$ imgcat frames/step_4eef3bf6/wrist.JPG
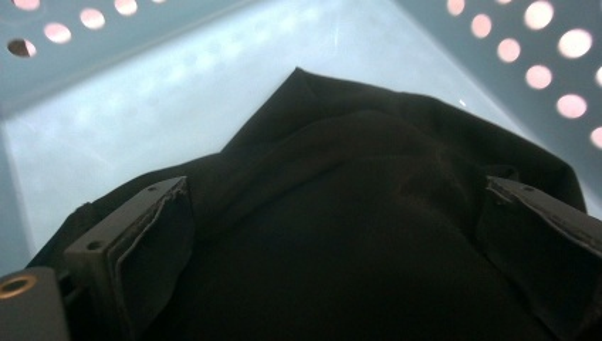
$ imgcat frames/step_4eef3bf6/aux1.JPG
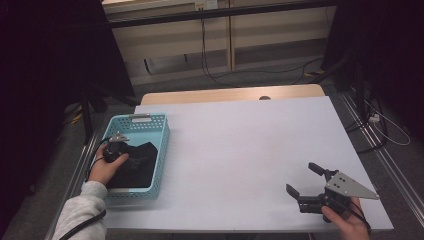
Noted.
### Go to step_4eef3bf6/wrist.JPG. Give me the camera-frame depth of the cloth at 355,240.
3.7 in

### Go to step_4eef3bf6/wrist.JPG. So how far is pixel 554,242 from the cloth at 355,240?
1.9 in

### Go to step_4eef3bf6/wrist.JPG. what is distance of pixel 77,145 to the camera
5.2 in

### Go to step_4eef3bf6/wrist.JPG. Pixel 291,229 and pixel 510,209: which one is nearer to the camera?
pixel 510,209

